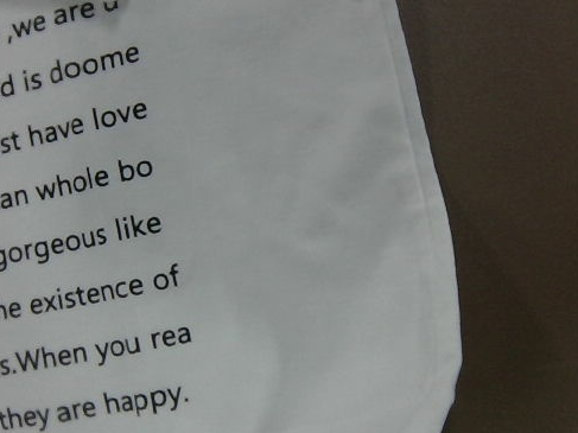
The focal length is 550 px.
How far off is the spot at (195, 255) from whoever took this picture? approx. 0.214 meters
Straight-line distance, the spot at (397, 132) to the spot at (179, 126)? approx. 0.084 meters
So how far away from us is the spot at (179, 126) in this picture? approx. 0.217 meters
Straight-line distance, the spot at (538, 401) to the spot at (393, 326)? approx. 0.057 meters
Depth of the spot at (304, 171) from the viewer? approx. 0.207 meters
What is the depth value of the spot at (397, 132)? approx. 0.200 meters
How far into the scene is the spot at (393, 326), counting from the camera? approx. 0.198 meters
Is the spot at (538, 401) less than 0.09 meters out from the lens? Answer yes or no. no
